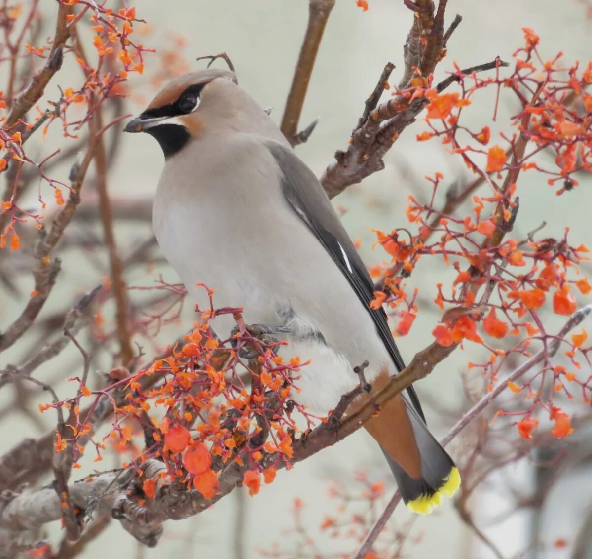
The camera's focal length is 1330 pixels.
How far is the bird @ 280,260 from where the picture was taken? (Unit: meters) roughly 0.485 metres
distance from camera to the point at 327,397? (Unit: meters) roughly 0.504 metres
how far away is the point at 319,267 from the camera in this shot
(Unit: meters) roughly 0.496 metres
